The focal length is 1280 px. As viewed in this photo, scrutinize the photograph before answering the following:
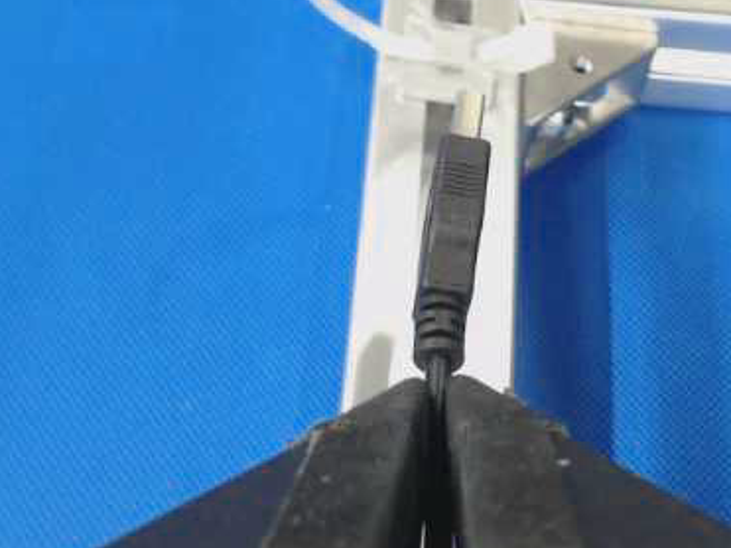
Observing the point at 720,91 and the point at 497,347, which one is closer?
the point at 497,347

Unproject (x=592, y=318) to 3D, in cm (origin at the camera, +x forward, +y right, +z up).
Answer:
(25.6, 4.6, -0.9)

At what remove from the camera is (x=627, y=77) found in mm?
268

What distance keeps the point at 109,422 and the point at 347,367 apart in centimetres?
5.1

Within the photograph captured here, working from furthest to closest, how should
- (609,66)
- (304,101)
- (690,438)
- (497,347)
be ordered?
(304,101), (609,66), (690,438), (497,347)

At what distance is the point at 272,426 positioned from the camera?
0.243 metres

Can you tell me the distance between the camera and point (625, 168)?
278 mm

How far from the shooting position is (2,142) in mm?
280

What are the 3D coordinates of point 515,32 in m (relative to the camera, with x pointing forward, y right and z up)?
(0.249, 0.029, 0.046)

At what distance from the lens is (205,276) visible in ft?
0.858

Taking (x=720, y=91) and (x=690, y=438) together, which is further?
(x=720, y=91)

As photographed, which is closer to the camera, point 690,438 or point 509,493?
point 509,493

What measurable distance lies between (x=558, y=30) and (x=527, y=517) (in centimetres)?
18.0

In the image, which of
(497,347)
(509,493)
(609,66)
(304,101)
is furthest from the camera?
(304,101)

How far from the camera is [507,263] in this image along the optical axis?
23.2 cm

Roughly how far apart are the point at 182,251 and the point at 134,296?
1.4cm

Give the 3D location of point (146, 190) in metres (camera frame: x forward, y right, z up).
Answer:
(0.274, -0.046, 0.017)

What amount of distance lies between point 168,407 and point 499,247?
7.0 centimetres

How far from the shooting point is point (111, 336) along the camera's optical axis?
253mm

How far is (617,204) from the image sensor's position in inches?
10.74

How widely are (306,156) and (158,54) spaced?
0.145ft

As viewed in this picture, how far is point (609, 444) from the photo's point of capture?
24.0 cm

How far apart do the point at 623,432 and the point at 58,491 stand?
0.347 feet
